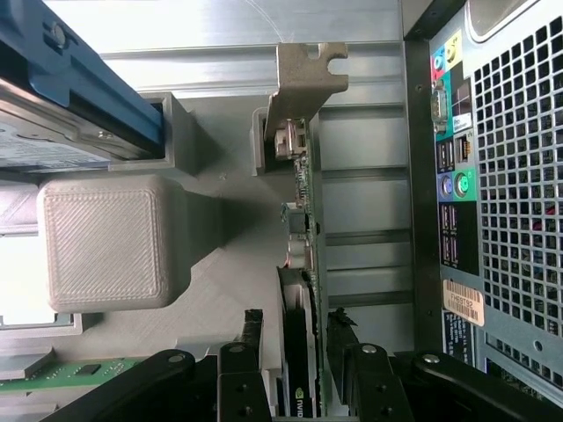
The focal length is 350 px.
<question>The holder near (x=106, y=238) nearer to the lens than the gpu near (x=308, y=202)?</question>
<answer>Yes</answer>
<question>Give me the depth of the memory stick near (x=69, y=371). Measure in cm. Number only.</question>
<answer>19.6</answer>
<question>Measure the holder near (x=106, y=238) to the gpu near (x=308, y=202), straight line. Measure in cm. Number only.</question>
<answer>8.2</answer>
<question>Estimate how far pixel (x=310, y=192) lies from the memory stick near (x=69, y=371) in the physical scene. Measure in cm. Number only.</question>
<answer>17.6</answer>
<question>Answer this for the image: pixel (x=20, y=316) closer to the camera than pixel (x=310, y=192)?</question>
<answer>No</answer>
<question>depth from camera for pixel (x=440, y=330)
Measure in cm. Number only.</question>
<answer>20.6</answer>
